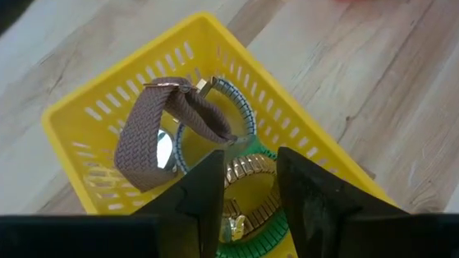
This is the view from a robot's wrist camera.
(1) How far must the fingertips go to be at the yellow basket at (88, 114)? Round it.
Solution: 11 centimetres
